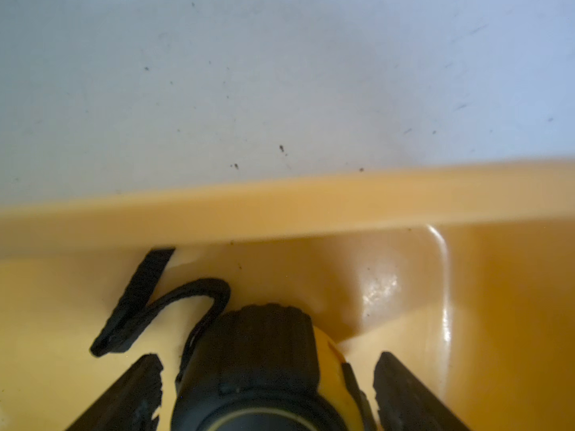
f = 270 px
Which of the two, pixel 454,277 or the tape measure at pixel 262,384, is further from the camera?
Pixel 454,277

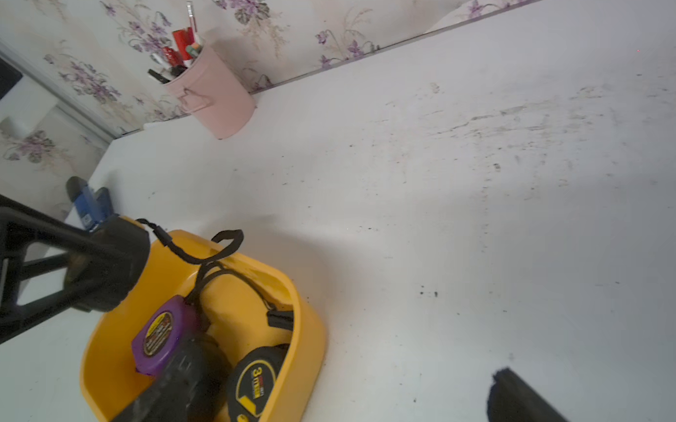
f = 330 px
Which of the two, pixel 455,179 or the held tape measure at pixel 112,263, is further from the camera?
Pixel 455,179

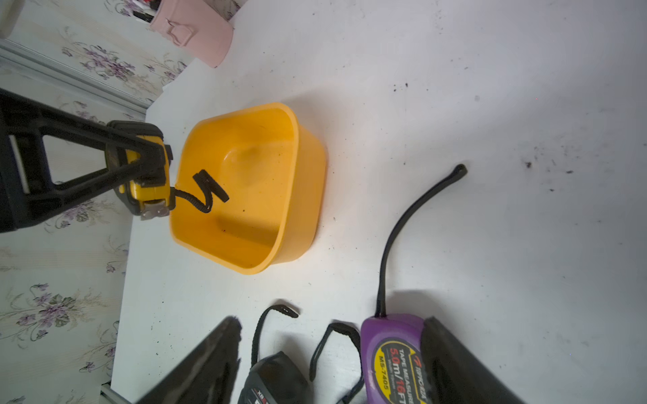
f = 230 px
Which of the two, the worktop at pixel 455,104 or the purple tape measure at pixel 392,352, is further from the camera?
The worktop

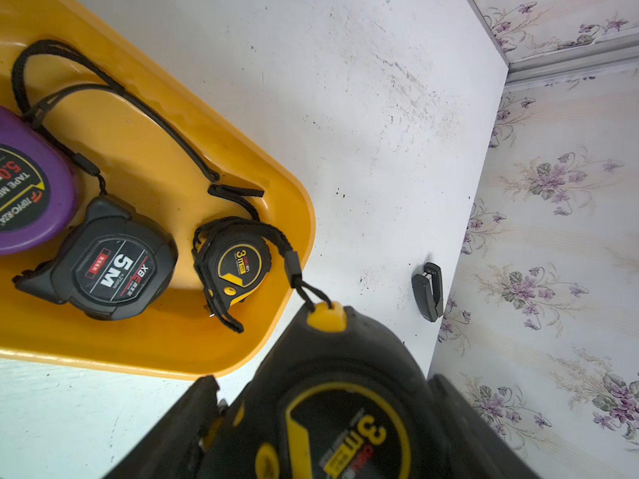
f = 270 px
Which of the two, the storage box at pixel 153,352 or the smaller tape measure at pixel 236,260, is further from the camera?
The smaller tape measure

